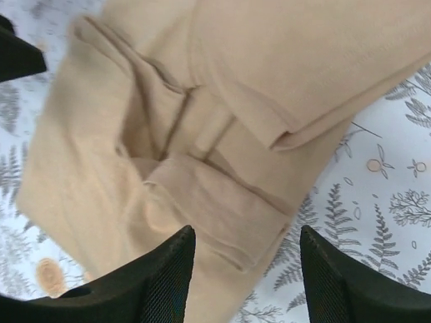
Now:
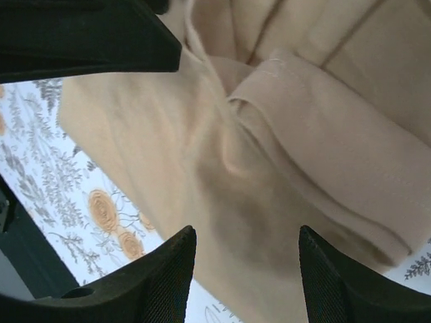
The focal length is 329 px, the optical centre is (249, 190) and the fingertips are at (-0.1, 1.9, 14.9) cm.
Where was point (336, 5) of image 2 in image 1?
[208, 126]
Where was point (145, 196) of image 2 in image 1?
[90, 256]
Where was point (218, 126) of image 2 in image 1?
[143, 200]
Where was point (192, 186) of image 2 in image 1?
[126, 242]
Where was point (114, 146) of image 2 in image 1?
[65, 219]
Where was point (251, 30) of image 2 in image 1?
[161, 140]
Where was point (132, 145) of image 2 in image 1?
[80, 217]
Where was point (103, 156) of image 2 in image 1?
[55, 227]
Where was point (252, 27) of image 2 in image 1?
[161, 138]
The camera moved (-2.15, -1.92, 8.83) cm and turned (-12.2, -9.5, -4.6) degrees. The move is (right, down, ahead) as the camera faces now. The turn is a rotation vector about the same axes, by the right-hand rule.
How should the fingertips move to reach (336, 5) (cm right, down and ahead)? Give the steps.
Same point in image 1: (208, 126)
Lens distortion: small
With the camera's turn undone = (208, 126) rotated by (12.2, 9.5, 4.6) degrees = (271, 48)
Shift in x = 271 - 336 = -65 px
Pixels from centre = 271 - 249 = 22 px
Depth = (focal length * move right - pixels from centre * move ahead) / shift = (329 * (-2.15) - 22 * 8.83) / (-65) = (-707.35 - 194.26) / (-65) = -901.61 / (-65) = 13.9 cm
Right of the camera = (x - centre x) * depth / focal length = (336 - 249) * 13.9 / 329 = 3.7 cm
Down from the camera = (y - centre y) * depth / focal length = (5 - 190) * 13.9 / 329 = -7.8 cm
From the fingertips = (right, down, depth) - fingertips = (3.7, -7.8, 13.9) - (-0.1, 1.9, 14.9) = (3.8, -9.7, -1.0) cm
Would the fingertips close on that exact spot? no
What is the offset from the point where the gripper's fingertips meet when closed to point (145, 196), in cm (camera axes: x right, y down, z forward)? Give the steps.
Same point in image 1: (90, 256)
Lens distortion: small
With the camera's turn undone = (90, 256) rotated by (12.2, 9.5, 4.6) degrees = (153, 173)
Shift in y = 173 - 196 = -23 px
Pixels from centre = 173 - 190 = -17 px
Depth = (focal length * move down - pixels from centre * move ahead) / shift = (329 * (-1.92) - (-17) * 8.83) / (-23) = (-631.68 - (-150.11)) / (-23) = -481.57 / (-23) = 20.9 cm
Right of the camera = (x - centre x) * depth / focal length = (145 - 249) * 20.9 / 329 = -6.6 cm
Down from the camera = (y - centre y) * depth / focal length = (196 - 190) * 20.9 / 329 = 0.4 cm
From the fingertips = (right, down, depth) - fingertips = (-6.6, 0.4, 20.9) - (-0.1, 1.9, 14.9) = (-6.5, -1.5, 6.0) cm
Would the fingertips close on that exact spot? no
